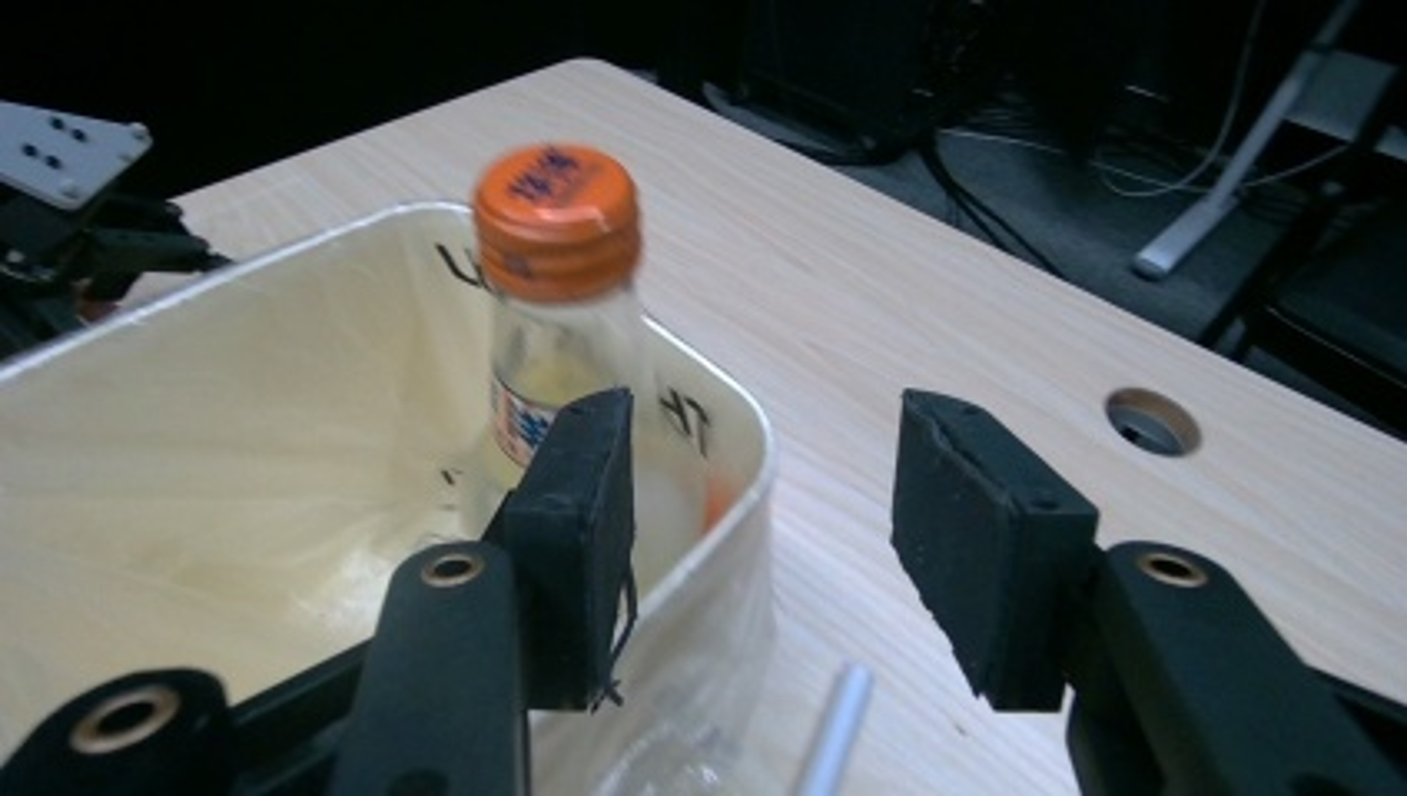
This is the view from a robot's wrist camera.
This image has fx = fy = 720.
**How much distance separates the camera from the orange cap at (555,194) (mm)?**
116 mm.

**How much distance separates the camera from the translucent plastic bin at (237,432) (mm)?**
225 mm.

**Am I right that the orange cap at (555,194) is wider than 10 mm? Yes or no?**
Yes.

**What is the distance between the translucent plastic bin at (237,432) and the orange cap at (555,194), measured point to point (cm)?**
17 cm.

